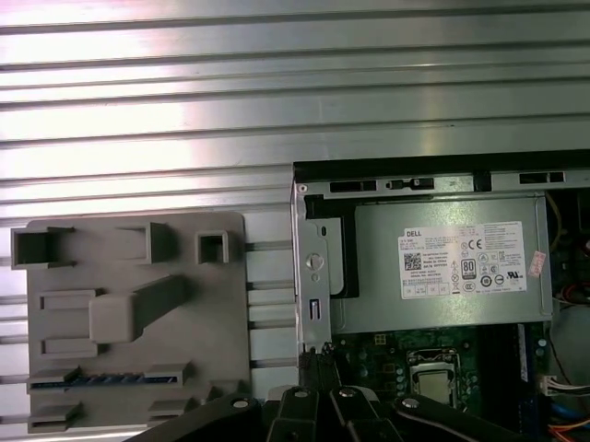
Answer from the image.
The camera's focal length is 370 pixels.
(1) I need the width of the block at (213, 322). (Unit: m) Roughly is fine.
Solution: Probably around 0.22 m.
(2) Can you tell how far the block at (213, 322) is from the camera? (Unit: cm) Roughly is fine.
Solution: 37 cm or so.
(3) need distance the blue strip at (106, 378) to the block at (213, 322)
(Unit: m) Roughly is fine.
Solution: It comes to 0.11 m.
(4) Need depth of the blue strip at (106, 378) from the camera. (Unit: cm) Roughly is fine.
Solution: Around 35 cm.
